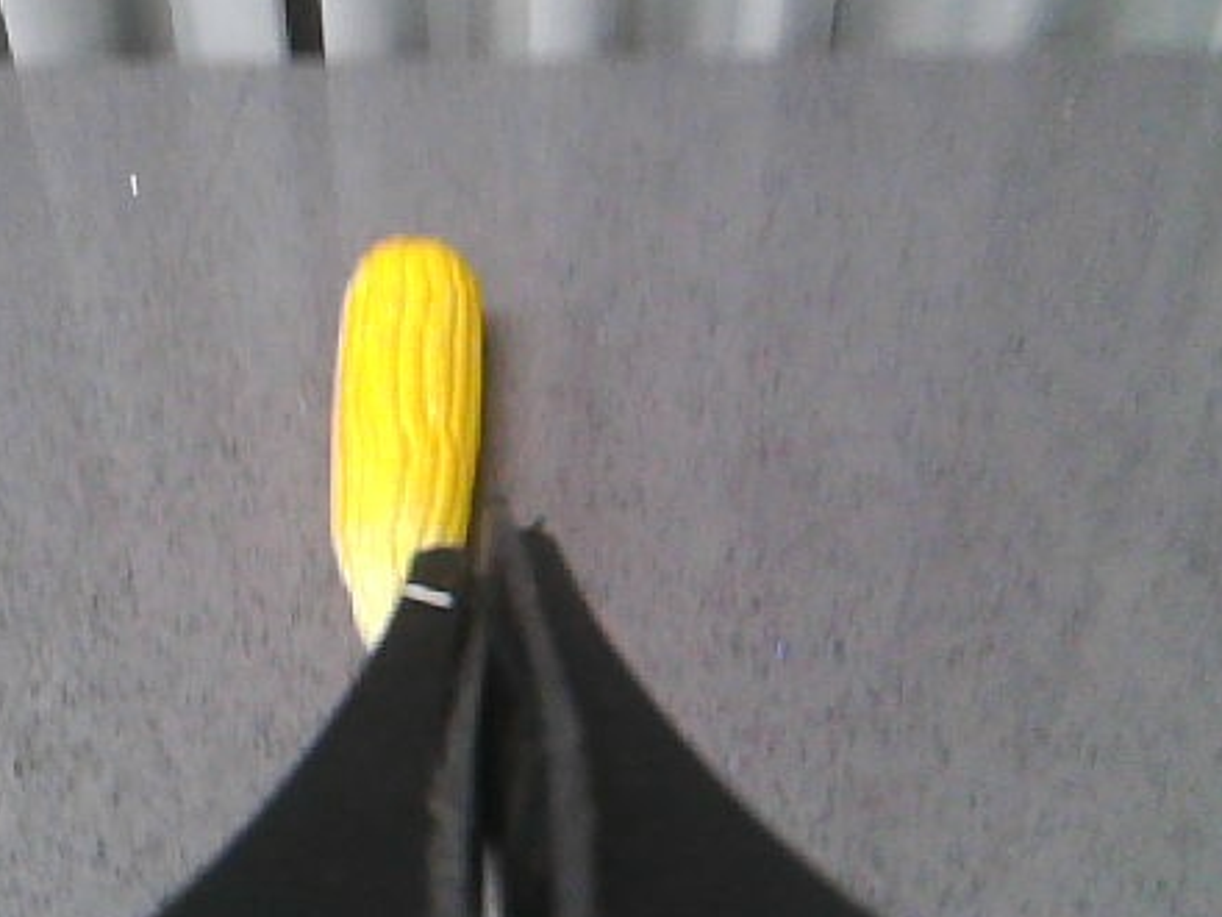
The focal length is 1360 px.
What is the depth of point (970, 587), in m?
0.424
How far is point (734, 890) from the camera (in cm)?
6.6
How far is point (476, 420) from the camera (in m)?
0.451
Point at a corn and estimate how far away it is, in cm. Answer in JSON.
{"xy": [409, 323], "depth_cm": 46.7}
